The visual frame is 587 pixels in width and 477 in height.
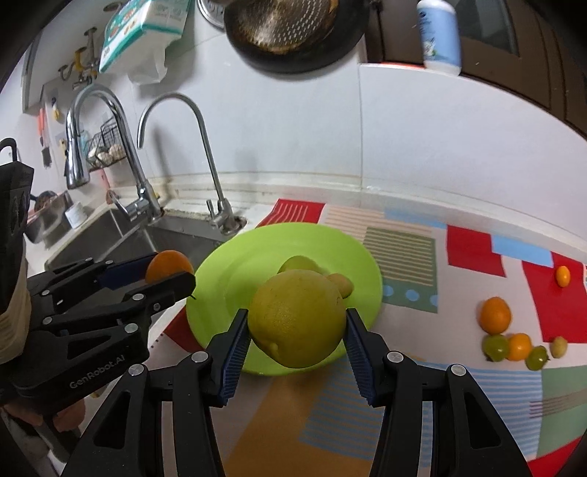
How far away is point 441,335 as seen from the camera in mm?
183

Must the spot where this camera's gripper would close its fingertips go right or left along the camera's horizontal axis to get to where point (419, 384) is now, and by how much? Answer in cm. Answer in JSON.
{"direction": "right", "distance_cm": 3.8}

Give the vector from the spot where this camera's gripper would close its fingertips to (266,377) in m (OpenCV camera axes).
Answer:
(-0.028, 0.074, 0.048)

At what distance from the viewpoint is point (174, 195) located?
542mm

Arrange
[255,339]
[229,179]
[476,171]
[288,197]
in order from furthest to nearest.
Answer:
[229,179] → [288,197] → [476,171] → [255,339]

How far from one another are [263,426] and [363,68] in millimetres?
423

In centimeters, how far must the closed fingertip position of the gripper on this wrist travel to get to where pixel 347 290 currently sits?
10.6

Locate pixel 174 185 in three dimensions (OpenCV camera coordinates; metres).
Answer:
(-0.330, -0.180, 0.526)

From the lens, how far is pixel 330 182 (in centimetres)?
36.9

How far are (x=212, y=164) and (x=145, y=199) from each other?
27.7 cm

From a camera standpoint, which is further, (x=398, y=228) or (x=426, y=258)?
(x=398, y=228)

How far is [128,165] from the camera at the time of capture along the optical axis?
1.955 ft

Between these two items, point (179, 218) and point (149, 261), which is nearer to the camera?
point (149, 261)

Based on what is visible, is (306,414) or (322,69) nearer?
(306,414)

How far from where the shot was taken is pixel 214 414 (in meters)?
0.148

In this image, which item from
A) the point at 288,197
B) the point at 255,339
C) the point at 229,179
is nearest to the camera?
the point at 255,339

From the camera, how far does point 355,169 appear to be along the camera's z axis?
339mm

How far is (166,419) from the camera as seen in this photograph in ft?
0.451

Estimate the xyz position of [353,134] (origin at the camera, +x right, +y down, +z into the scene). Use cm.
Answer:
(8.6, -17.9, 30.1)

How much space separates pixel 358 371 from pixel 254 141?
401 mm

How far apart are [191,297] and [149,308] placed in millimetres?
136

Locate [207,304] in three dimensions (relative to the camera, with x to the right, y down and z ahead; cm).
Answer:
(-9.9, 5.8, 23.2)

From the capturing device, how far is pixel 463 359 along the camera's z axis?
0.512ft

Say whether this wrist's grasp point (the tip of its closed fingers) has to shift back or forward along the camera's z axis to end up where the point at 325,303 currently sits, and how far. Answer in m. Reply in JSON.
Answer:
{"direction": "back", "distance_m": 0.034}

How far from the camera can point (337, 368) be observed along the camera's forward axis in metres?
0.178

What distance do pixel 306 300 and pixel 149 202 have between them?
0.546 metres

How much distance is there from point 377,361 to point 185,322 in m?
0.216
